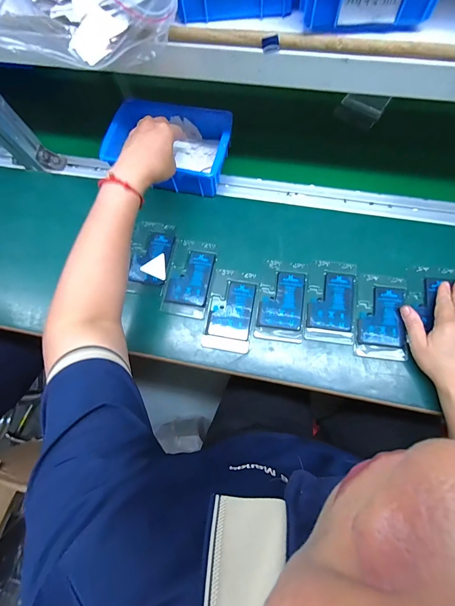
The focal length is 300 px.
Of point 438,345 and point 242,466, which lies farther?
point 438,345

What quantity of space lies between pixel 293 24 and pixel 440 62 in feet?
0.52

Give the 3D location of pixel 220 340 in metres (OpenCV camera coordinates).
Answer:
(-0.010, 0.058, 0.457)

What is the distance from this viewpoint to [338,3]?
0.28m

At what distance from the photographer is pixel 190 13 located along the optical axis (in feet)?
1.02

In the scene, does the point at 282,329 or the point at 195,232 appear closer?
the point at 282,329

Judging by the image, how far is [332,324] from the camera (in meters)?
0.45

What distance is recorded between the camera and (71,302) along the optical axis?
33.0 cm

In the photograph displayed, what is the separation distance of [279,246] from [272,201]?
0.10 m

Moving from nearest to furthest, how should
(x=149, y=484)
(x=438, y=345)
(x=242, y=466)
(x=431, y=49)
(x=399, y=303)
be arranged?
(x=149, y=484)
(x=242, y=466)
(x=431, y=49)
(x=438, y=345)
(x=399, y=303)

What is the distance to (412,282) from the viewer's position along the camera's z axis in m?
0.46

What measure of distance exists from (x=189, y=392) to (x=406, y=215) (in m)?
0.86

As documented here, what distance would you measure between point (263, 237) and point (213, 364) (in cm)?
22.2

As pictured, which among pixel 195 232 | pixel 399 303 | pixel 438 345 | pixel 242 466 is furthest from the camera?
pixel 195 232

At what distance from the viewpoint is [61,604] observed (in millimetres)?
147

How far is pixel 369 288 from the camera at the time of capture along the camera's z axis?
45.7 centimetres

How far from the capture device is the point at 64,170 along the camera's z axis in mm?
562

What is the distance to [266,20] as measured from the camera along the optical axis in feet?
1.03

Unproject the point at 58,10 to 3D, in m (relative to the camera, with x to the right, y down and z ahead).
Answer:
(-0.186, -0.321, 0.325)

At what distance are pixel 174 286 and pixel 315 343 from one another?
0.24m

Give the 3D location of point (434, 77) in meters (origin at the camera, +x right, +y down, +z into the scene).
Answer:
(0.230, -0.251, 0.330)

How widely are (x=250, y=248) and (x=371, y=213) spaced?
0.730ft

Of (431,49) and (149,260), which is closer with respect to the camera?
(431,49)
